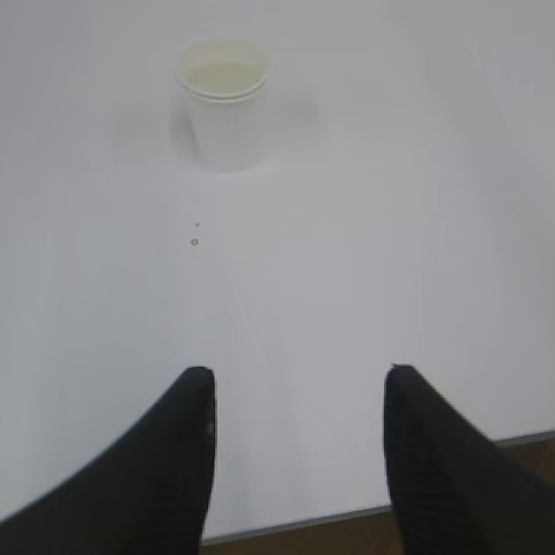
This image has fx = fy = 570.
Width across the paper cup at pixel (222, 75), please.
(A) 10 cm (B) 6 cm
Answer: (B) 6 cm
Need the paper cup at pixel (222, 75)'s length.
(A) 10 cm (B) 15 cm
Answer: (A) 10 cm
